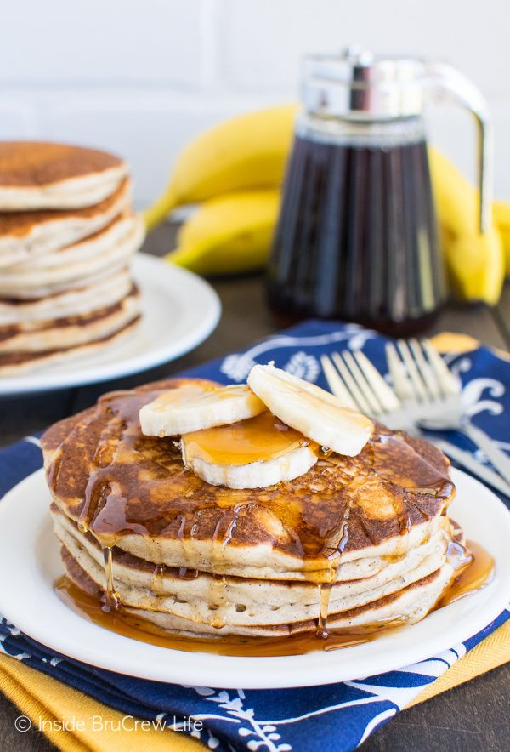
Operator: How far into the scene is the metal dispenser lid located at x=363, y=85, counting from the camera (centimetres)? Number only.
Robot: 60.3
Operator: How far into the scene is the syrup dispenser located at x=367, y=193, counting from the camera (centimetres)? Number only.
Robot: 63.1
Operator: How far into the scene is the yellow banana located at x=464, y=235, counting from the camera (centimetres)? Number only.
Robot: 71.6
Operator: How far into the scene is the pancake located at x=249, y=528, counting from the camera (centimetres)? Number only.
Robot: 39.9
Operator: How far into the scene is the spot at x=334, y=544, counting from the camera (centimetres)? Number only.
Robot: 39.9
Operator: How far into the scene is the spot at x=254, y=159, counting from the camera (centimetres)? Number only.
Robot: 77.7
